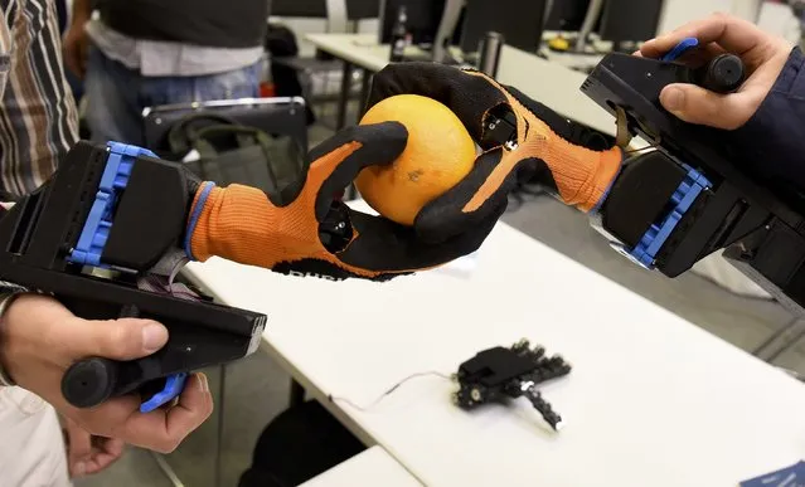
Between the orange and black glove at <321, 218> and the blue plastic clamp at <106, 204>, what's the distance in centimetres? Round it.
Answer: 17cm
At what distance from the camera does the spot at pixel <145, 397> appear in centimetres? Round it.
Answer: 88cm
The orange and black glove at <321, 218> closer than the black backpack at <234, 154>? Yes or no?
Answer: yes
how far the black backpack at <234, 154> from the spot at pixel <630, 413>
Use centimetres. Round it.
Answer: 101cm
